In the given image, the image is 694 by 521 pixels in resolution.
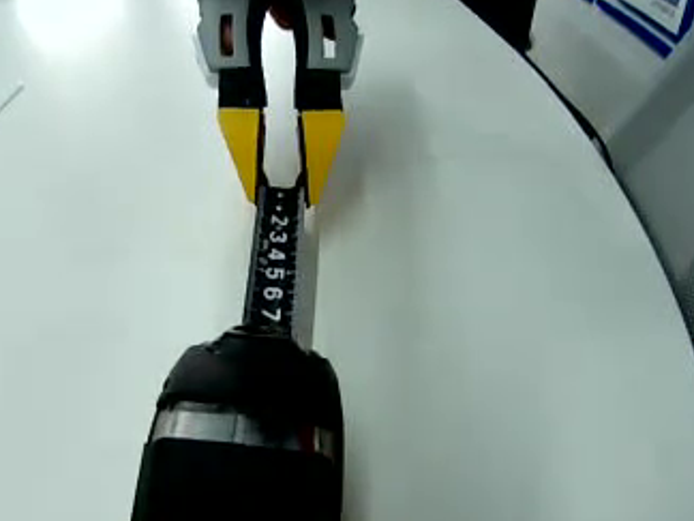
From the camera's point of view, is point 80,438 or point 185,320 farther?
point 185,320

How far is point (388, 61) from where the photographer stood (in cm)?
42.7

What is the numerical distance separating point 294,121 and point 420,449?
242mm

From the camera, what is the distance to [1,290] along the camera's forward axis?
0.626 ft

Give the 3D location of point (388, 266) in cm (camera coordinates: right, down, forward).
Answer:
(2.2, 0.3, 23.4)

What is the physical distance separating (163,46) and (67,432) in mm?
414

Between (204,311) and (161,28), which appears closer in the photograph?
(204,311)

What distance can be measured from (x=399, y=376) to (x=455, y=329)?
41 mm

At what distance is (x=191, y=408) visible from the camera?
3.30 inches

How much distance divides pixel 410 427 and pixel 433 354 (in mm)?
38

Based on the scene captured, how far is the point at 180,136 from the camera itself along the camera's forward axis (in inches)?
11.66

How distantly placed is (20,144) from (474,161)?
13.63 inches

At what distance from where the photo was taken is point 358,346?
0.652ft

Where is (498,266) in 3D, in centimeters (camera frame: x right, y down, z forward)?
(8.6, 0.1, 24.8)

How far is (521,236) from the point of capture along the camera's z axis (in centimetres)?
26.9

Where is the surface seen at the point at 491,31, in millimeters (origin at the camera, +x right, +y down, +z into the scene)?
(226, -342, 585)

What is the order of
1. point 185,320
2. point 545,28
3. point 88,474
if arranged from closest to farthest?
point 88,474
point 185,320
point 545,28

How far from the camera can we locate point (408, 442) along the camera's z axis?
0.563 ft

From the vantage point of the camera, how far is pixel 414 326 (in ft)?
0.692

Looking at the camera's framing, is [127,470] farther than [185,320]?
No

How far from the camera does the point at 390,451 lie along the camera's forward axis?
0.168 meters

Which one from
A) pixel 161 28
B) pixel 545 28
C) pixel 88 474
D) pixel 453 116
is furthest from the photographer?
pixel 545 28

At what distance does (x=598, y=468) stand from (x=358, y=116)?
279mm
